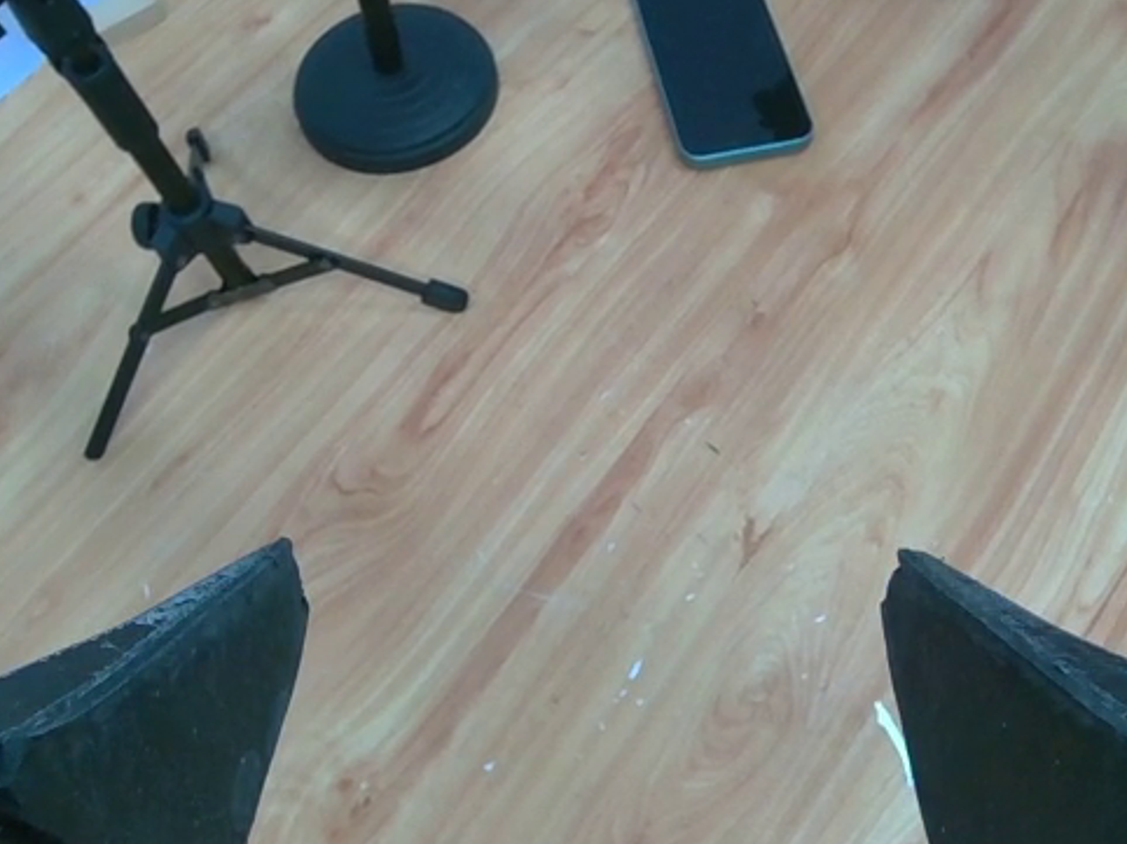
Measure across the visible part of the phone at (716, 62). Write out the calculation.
True size ≈ 7.2 cm
Opposite edges: (657, 81), (782, 42)
Apparent size = sqrt((782 - 657)^2 + (81 - 42)^2) = 131 px
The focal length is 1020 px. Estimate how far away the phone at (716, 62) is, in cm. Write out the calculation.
Depth = focal length * true size / apparent size = 1020 * 7.2 / 131 = 56.1 cm
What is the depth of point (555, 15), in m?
0.579
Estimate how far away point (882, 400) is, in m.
0.461
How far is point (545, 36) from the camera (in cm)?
57.2
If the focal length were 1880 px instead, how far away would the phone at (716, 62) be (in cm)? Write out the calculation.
Depth = focal length * true size / apparent size = 1880 * 7.2 / 131 = 103.3 cm
